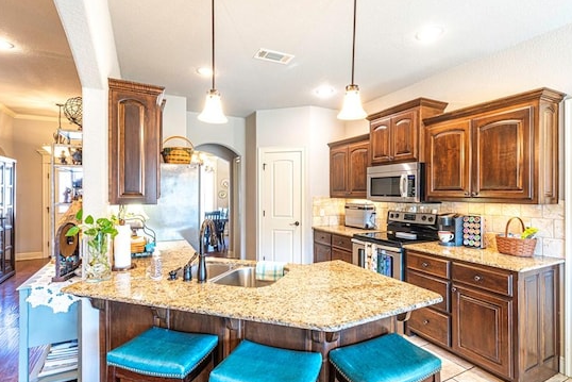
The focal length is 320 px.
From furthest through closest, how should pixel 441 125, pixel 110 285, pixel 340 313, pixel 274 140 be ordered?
pixel 274 140, pixel 441 125, pixel 110 285, pixel 340 313

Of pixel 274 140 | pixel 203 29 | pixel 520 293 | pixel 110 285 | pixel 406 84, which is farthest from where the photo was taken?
pixel 274 140

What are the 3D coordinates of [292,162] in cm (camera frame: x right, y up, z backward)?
(11, 45, -499)

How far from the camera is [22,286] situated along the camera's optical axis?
6.96 feet

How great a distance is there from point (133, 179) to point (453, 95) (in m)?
3.24

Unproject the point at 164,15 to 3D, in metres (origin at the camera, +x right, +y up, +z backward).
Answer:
(-0.92, 1.33, -2.44)

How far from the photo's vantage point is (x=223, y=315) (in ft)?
4.71

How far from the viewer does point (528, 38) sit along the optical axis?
273cm

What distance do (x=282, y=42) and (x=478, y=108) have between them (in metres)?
1.85

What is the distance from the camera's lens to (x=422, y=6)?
7.49ft

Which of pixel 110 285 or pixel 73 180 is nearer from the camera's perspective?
pixel 110 285

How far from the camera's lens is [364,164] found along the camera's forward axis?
4300 mm

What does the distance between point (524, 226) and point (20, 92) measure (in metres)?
6.68

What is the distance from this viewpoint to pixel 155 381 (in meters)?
1.49

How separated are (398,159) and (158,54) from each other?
2.74 meters

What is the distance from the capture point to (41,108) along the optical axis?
19.0ft

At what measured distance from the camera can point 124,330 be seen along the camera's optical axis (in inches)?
76.0

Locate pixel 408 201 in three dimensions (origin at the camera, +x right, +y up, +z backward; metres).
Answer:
(1.34, -0.12, -3.43)

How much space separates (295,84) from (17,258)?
21.8 feet

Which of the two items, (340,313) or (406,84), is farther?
(406,84)

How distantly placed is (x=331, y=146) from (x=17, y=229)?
21.2 feet

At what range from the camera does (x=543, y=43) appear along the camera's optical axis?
2653mm

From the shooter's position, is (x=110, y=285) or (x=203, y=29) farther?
(x=203, y=29)
